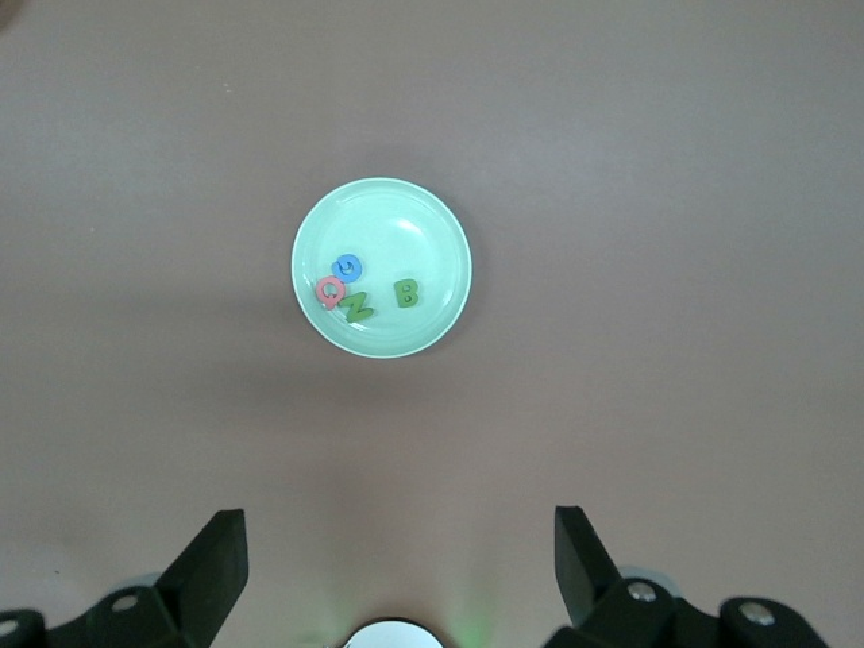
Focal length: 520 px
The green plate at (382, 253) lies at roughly 59 cm from the camera.
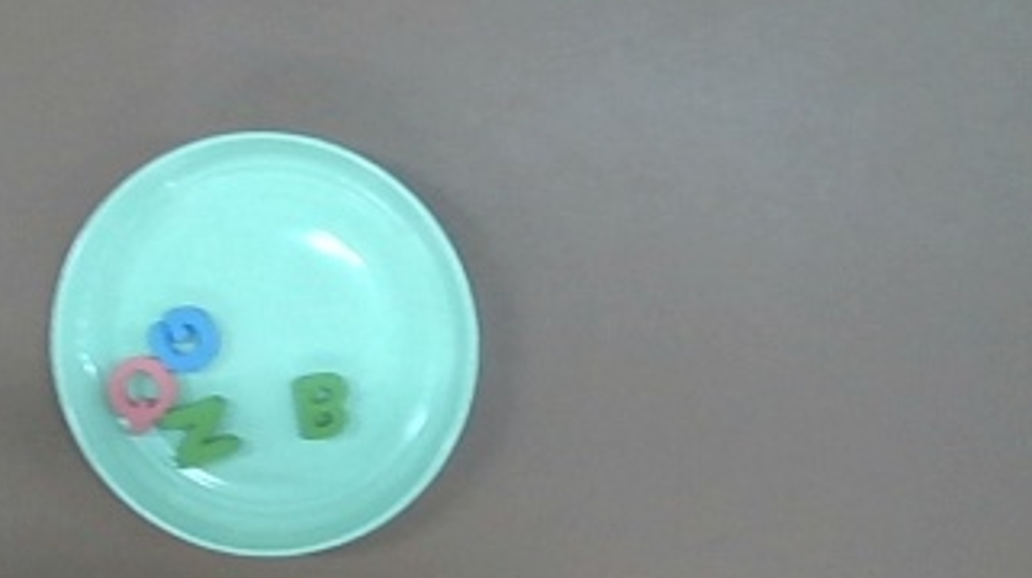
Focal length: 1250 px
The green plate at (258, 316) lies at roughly 60 cm from the camera.
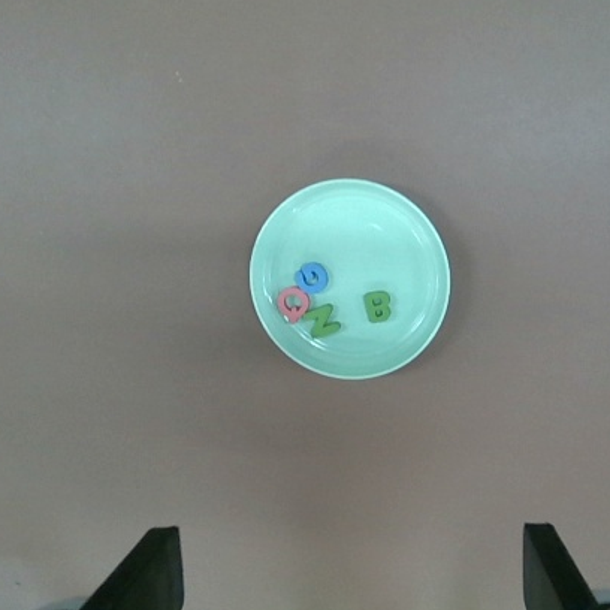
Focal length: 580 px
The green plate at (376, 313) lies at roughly 59 cm from the camera.
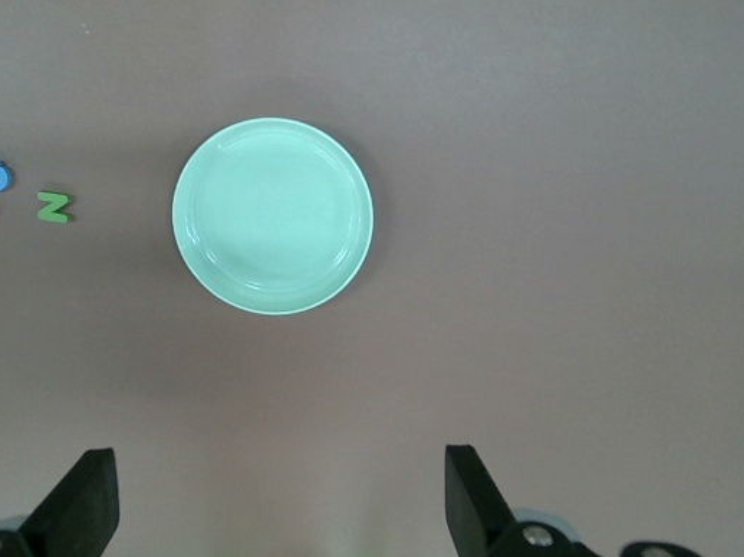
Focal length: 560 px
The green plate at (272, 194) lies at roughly 56 cm from the camera.
